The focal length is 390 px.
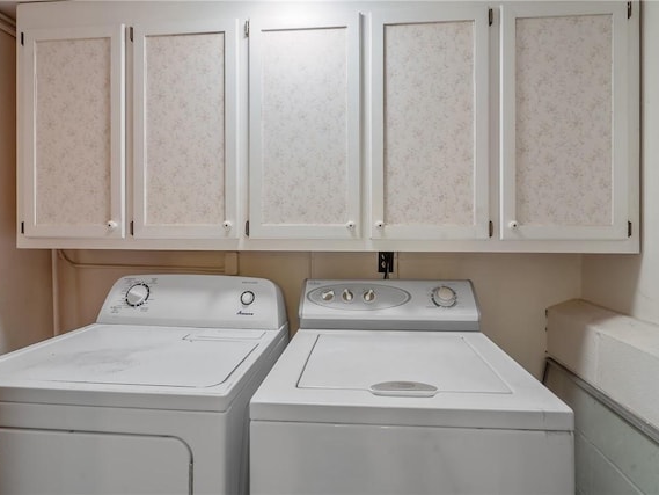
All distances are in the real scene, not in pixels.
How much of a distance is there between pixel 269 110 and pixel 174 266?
912 millimetres

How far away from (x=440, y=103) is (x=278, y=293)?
0.97 metres

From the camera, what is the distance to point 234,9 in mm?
1501

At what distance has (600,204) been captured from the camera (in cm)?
133

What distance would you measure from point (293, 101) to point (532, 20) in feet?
2.94

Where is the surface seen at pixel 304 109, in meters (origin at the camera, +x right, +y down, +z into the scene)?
(-0.09, -0.51, 1.45)

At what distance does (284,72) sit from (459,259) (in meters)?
1.08

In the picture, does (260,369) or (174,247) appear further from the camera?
(174,247)

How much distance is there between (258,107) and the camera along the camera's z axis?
4.81ft

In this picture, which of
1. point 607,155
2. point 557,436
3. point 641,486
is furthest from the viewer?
point 607,155

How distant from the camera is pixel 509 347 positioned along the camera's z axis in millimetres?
1749

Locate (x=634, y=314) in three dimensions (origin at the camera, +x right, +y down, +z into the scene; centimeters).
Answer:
(107, 24, 133)

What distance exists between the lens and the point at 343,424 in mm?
870

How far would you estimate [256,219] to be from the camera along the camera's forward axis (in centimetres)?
148

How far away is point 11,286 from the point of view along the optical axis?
175 centimetres

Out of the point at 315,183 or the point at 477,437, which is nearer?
the point at 477,437

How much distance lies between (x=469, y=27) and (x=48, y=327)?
2290 millimetres

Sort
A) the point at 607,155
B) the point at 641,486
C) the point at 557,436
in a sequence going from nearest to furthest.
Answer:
the point at 557,436
the point at 641,486
the point at 607,155

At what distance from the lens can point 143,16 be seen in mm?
1531

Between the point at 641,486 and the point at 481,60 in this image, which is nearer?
the point at 641,486

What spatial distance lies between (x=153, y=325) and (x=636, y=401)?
1.69 metres

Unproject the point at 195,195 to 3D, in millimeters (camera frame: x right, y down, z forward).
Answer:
(-515, -200, 1515)

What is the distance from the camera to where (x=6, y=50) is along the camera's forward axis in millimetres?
1717
